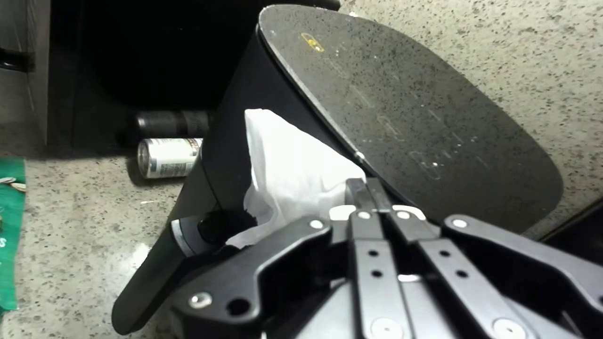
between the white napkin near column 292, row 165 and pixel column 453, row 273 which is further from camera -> My answer is the white napkin near column 292, row 165.
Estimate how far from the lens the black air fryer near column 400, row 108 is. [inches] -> Roughly 10.2 in.
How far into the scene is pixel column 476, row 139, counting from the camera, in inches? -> Maybe 11.0 in.
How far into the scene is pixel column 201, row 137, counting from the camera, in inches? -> Maybe 20.6 in.
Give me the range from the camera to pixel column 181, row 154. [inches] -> Close to 18.3 in.
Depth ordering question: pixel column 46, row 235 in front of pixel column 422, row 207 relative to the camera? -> no
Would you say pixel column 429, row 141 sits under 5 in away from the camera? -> no
